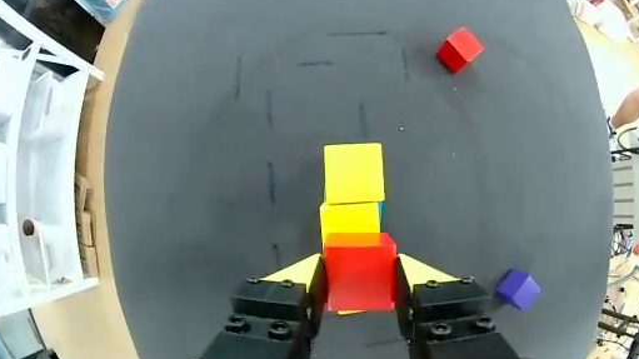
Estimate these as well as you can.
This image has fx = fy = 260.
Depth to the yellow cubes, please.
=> 136 millimetres
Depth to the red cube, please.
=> 104 millimetres
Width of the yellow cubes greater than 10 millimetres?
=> yes
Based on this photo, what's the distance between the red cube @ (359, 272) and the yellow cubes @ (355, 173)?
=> 52 millimetres
